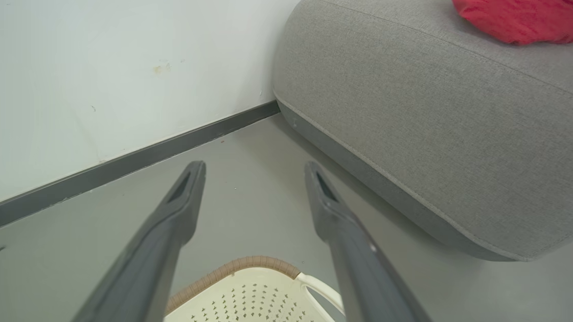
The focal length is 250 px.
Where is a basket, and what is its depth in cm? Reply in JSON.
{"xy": [252, 298], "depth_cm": 30.7}
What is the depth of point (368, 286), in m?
0.075
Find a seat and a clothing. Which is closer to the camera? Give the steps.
Seat: pixel (409, 93), depth ≈ 35.1 cm
Clothing: pixel (512, 6), depth ≈ 27.0 cm
Depths: 27.0 < 35.1
Closer: clothing
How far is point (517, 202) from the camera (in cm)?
29.4
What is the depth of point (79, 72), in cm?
37.9
